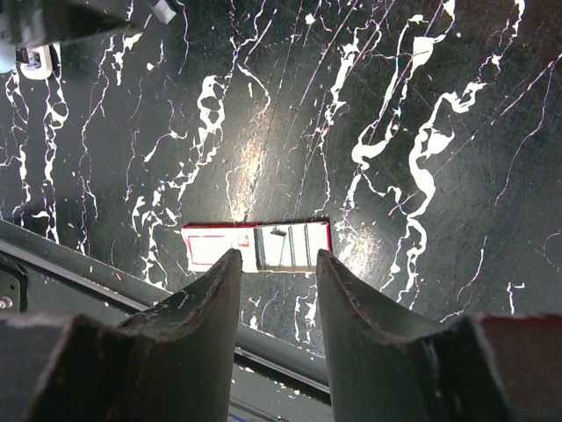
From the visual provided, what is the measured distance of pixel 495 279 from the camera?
0.25 meters

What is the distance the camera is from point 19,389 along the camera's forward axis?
0.03 m

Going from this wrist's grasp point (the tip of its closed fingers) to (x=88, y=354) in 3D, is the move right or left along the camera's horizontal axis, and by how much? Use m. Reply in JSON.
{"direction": "left", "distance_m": 0.019}

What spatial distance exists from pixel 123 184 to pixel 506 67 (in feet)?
1.03

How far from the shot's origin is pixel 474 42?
8.58 inches

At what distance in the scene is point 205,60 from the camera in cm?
26.9

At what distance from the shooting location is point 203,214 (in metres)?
0.30

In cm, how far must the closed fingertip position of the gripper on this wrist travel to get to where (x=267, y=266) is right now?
14.1

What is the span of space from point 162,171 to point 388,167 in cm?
19.1

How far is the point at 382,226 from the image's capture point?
0.26m

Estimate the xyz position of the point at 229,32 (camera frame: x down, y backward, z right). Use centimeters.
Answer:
(-13.8, -25.9, -4.2)

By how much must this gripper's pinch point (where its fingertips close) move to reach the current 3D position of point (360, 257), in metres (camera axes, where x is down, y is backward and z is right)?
(0.014, -0.123, 0.062)

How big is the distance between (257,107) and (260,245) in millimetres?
110

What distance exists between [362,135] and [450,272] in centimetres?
12.2

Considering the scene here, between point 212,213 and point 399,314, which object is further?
point 212,213

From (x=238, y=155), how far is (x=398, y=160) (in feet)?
0.41

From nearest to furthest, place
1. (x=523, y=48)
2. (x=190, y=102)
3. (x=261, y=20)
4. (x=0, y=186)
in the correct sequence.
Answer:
(x=523, y=48), (x=261, y=20), (x=190, y=102), (x=0, y=186)

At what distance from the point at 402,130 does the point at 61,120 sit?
0.30m

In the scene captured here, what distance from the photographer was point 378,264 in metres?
0.27

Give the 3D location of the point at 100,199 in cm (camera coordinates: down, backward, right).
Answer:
(-1.5, -32.9, -17.7)

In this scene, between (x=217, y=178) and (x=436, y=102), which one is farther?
(x=217, y=178)

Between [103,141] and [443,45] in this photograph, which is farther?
[103,141]

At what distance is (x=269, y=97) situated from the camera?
0.26 metres

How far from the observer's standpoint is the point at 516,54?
21.4 centimetres

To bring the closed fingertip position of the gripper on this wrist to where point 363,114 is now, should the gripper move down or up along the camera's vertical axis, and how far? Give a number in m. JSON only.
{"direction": "up", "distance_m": 0.091}

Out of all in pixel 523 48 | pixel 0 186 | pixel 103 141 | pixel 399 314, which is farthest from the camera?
pixel 0 186

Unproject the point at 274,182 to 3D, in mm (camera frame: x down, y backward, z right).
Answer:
(-26, -277, -8)
